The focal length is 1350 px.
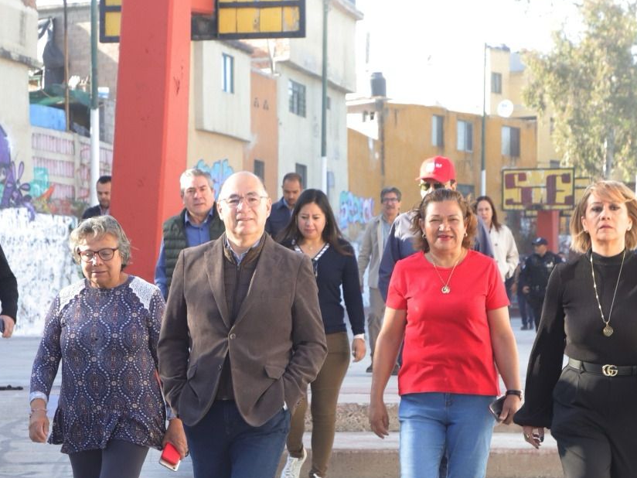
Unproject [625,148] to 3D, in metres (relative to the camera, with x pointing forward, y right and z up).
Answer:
(47.66, 10.71, 3.17)

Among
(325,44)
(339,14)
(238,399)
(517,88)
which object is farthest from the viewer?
(517,88)

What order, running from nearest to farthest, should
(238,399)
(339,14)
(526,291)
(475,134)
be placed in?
1. (238,399)
2. (526,291)
3. (339,14)
4. (475,134)

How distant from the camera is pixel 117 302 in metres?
5.61

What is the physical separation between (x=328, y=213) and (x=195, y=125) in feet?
93.8

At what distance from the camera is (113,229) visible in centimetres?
563

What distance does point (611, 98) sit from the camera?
152 ft

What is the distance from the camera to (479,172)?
2418 inches

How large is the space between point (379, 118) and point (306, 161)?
898 centimetres

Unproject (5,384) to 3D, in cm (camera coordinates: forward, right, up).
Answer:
(1183, -276, -128)

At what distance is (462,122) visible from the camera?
6047cm

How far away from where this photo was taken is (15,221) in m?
25.0

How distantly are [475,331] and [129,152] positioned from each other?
5380 millimetres

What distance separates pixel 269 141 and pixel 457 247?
36335 millimetres

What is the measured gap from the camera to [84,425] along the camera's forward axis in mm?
5519

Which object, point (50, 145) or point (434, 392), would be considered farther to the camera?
point (50, 145)

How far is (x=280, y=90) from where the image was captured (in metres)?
42.8

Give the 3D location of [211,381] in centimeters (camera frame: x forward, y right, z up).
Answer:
(518, -41, -55)

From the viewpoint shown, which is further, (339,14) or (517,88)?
(517,88)

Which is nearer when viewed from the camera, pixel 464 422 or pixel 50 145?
pixel 464 422

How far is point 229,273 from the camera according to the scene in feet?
17.6

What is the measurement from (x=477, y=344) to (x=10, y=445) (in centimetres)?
482

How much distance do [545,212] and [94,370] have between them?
37.7 metres
